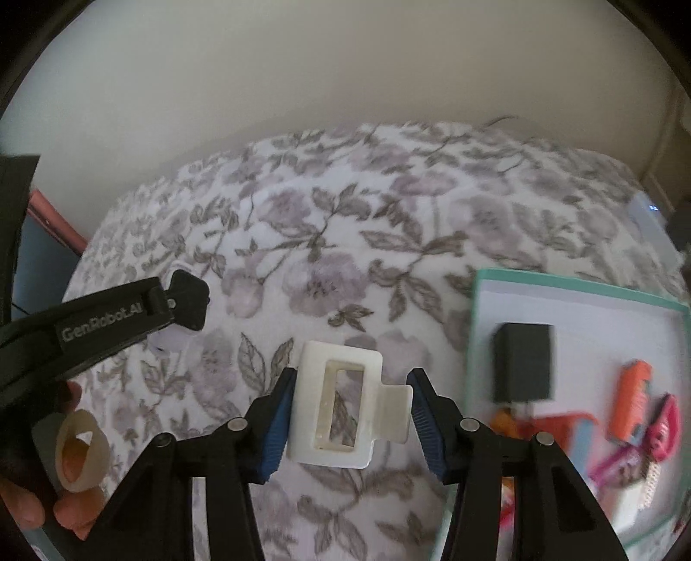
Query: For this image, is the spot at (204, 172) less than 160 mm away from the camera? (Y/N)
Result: N.
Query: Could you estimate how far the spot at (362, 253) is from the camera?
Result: 222 mm.
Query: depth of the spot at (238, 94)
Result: 328 mm.
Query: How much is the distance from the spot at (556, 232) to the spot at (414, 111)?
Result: 285 mm.
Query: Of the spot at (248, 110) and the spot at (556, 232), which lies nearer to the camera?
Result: The spot at (556, 232).
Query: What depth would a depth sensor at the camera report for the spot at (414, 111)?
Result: 330 mm.
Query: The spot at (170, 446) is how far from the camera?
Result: 56 mm.
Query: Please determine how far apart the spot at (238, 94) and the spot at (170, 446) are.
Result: 512 mm.
